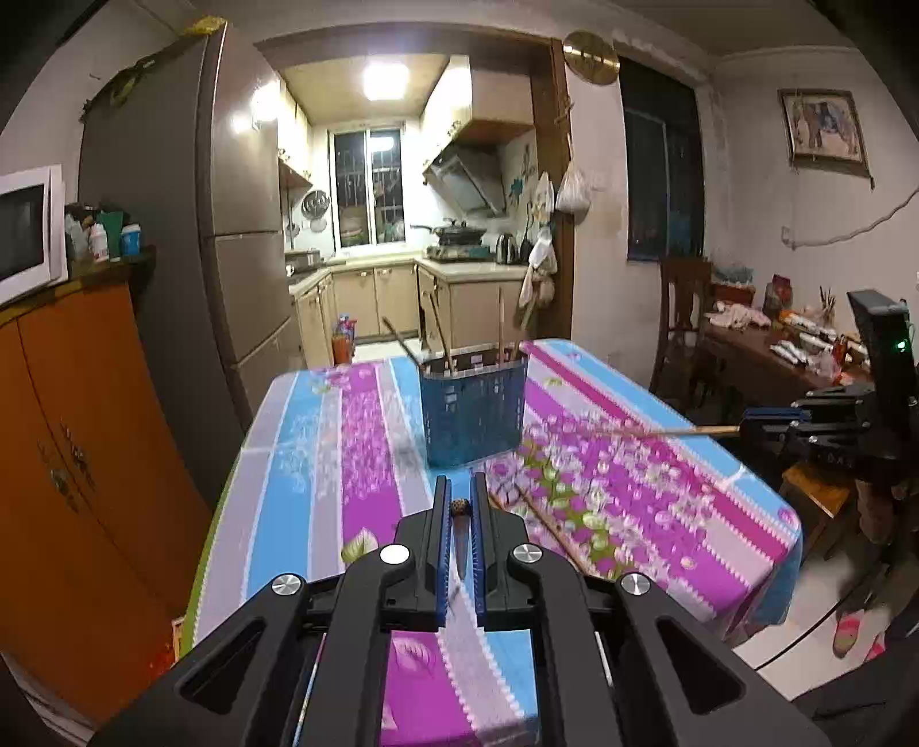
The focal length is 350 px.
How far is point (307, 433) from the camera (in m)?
0.576
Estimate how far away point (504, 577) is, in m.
0.076
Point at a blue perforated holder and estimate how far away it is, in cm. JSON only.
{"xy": [474, 411], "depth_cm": 45.5}
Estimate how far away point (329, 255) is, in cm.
329.3
